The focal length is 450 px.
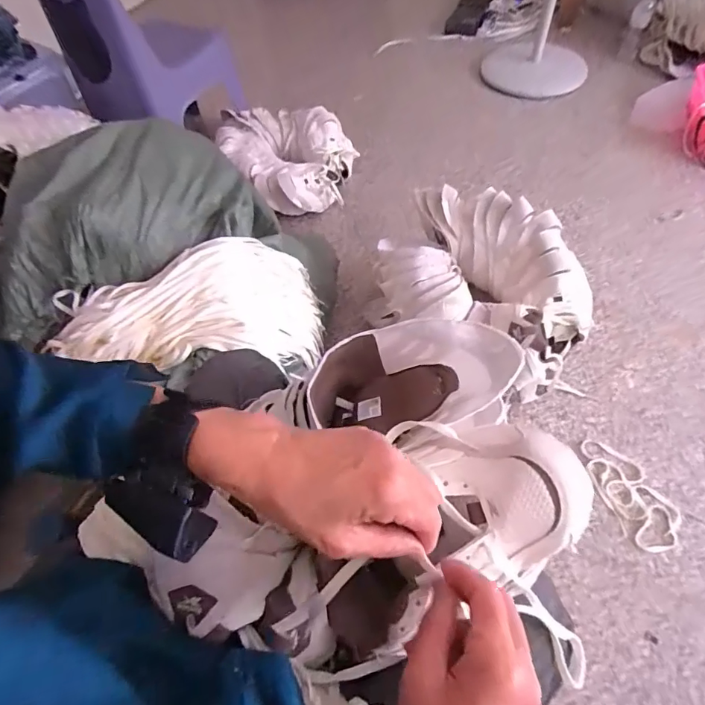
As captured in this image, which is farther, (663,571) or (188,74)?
(188,74)

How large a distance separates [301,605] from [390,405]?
20.8 centimetres

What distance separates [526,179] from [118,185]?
1101 mm

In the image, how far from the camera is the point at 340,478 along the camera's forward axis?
258 millimetres

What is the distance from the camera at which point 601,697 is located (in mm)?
694

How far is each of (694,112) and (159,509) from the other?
1.744 metres

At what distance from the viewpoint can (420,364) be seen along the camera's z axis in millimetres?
475

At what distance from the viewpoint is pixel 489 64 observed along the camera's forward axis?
1.630 meters

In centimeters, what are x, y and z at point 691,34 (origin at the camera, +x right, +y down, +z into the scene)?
(110.9, -104.1, 147.1)

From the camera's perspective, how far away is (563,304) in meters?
0.819

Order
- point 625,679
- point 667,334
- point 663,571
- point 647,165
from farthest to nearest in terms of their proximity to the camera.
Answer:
point 647,165
point 667,334
point 663,571
point 625,679

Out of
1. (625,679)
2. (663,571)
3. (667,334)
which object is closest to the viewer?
(625,679)

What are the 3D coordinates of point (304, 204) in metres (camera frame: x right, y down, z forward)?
(-0.137, -0.423, 1.283)

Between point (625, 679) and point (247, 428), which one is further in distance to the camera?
point (625, 679)

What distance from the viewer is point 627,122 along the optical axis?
137.3cm

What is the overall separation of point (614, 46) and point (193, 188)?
1.769 meters

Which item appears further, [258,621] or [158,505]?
[258,621]

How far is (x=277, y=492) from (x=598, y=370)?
3.126 ft

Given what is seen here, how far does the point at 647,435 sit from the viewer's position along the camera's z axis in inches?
35.99

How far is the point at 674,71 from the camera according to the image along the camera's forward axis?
59.07 inches

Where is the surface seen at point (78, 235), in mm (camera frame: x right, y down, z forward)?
(-423, -180, 694)

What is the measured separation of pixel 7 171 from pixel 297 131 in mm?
747

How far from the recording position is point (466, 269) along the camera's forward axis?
90.9 cm
